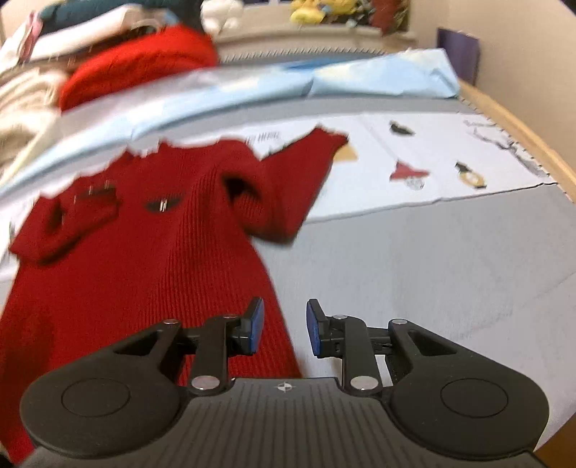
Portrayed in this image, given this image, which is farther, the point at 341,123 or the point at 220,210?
the point at 341,123

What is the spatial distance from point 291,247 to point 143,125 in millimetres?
599

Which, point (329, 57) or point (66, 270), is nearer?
point (66, 270)

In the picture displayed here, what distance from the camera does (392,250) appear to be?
12.49 inches

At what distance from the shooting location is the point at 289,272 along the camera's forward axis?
1.018ft

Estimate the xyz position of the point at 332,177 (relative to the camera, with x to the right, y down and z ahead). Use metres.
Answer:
(0.075, -0.103, 0.417)

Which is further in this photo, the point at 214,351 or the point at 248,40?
the point at 248,40

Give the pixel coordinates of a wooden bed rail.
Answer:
[518, 133]

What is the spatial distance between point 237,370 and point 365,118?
0.563 meters

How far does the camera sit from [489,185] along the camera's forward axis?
1.275 ft

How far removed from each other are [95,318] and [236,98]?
24.20 inches

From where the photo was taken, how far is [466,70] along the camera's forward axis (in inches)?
33.96

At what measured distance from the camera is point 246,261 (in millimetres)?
297

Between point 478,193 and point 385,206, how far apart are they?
19.6cm

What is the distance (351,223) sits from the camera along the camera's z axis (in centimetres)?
35.2

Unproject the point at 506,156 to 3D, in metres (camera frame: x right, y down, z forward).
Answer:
(0.517, -0.200, 0.450)

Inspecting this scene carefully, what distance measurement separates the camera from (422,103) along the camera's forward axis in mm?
617

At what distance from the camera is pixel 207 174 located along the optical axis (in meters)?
0.336
